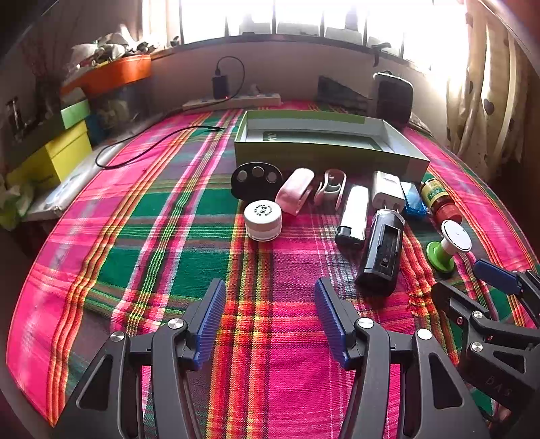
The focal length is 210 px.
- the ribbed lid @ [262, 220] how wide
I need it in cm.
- ~2.6 cm.
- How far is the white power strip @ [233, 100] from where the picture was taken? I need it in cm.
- ~44.2 cm.
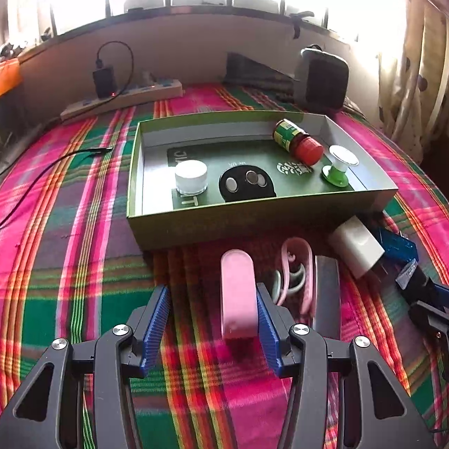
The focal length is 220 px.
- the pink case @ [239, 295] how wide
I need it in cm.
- ~1.8 cm.
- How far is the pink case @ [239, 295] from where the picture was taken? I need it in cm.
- ~10.4 cm.
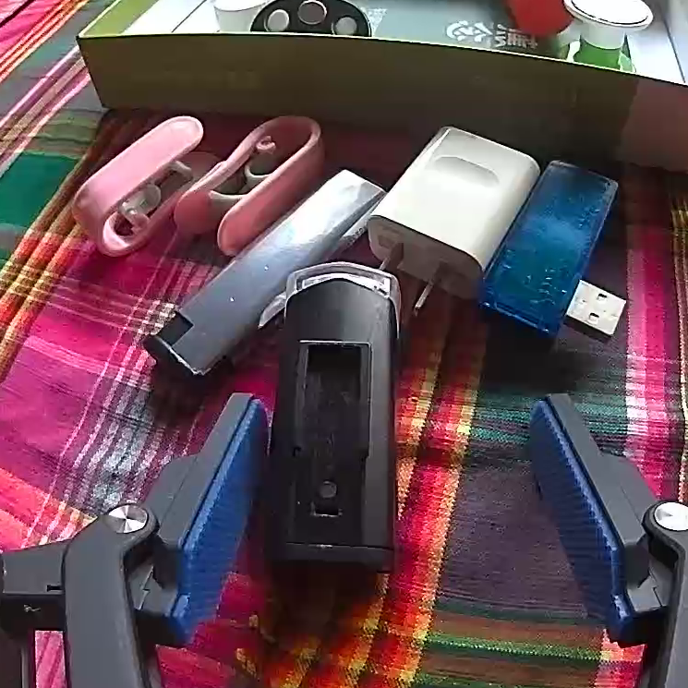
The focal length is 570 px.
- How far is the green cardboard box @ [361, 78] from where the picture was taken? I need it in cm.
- ~17.5 cm.
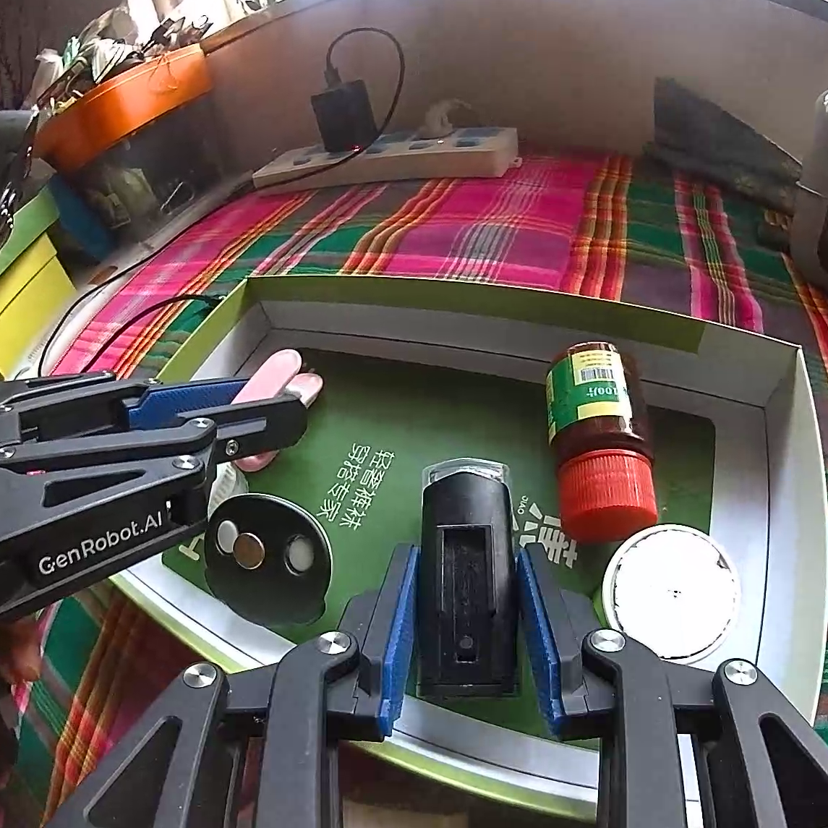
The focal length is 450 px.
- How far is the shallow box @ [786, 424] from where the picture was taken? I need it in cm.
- ~12.4 cm.
